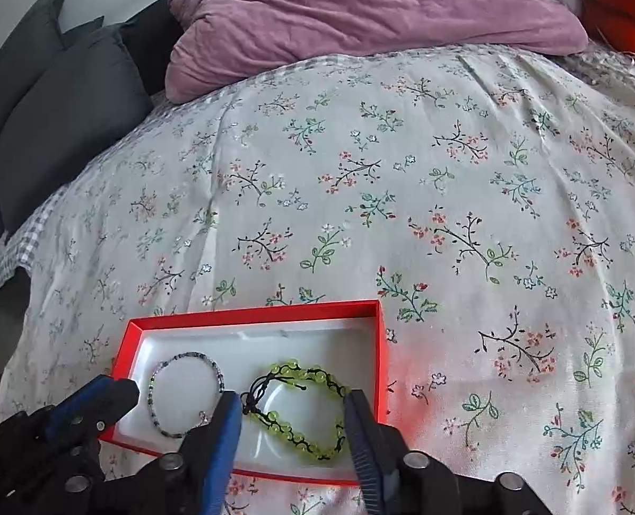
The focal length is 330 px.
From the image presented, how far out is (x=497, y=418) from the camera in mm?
149

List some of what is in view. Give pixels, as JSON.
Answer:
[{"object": "thin multicolour bead bracelet", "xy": [184, 393]}, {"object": "yellow-green bead bracelet", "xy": [304, 410]}]

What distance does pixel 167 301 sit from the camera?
0.280 meters

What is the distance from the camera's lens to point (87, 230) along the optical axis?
1.461 feet

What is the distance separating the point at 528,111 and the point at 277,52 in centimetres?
40.3

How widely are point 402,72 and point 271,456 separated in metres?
0.411

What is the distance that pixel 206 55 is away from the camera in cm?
49.7

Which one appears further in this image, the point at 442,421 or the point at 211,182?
the point at 211,182

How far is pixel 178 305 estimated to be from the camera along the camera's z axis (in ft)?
0.897

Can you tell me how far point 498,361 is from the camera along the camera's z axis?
0.172 m

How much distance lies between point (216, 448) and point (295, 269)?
19.0cm

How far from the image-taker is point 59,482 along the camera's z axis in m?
0.048

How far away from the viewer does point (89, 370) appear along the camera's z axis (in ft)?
0.850

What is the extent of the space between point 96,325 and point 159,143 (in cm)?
28.5

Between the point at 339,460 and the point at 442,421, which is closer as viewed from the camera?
the point at 339,460

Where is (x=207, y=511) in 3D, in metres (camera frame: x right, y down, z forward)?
(-0.024, 0.056, 0.054)

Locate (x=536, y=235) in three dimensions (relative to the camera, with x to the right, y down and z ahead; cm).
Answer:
(16.9, -2.5, 21.3)
